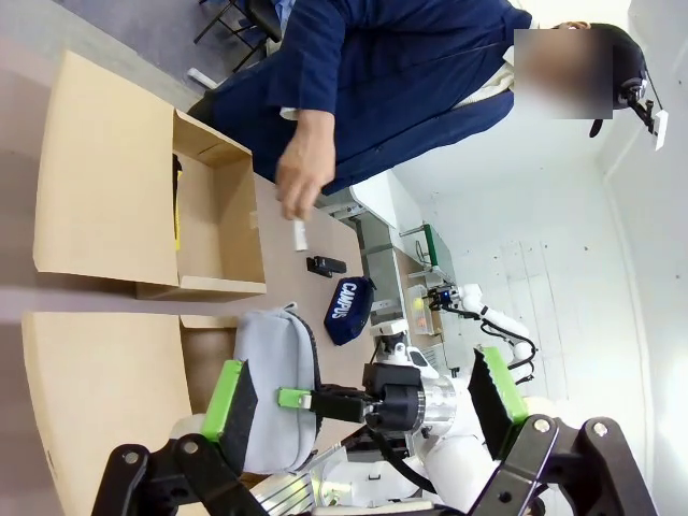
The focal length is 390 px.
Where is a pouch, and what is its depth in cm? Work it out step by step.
Position in the image: (349, 310)
Edge pixels: (330, 303), (368, 317)
Size in the image = sqrt((368 - 330)^2 + (317 - 303)^2) = 40 px
Real size: about 10.9 cm
Distance = focal length * real size / size in the image = 390 * 10.9 / 40 = 106.3 cm
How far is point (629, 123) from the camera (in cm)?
245.1
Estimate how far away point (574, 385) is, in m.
2.974
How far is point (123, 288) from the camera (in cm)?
43.6
